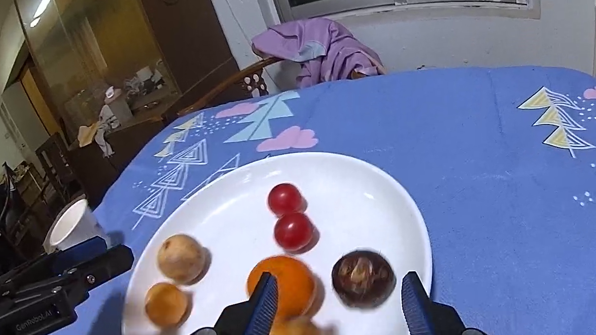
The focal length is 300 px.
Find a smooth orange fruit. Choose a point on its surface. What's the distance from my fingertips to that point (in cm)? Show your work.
Where the fingertips would meet: pixel (343, 286), depth ~ 12.9 cm
Smooth orange fruit: pixel (294, 276), depth ~ 18.1 cm
Ahead = object depth - fingertip depth = 18.1 - 12.9 = 5.2 cm
Right of the fingertips ~ -3.0 cm
Down from the fingertips ~ 0.9 cm
Straight-line distance = sqrt(ahead**2 + right**2 + down**2) = sqrt(5.2**2 + (-3.0)**2 + 0.9**2) = 6.1 cm
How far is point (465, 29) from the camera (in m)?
0.971
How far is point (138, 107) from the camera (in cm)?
108.7
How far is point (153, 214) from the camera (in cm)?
34.9
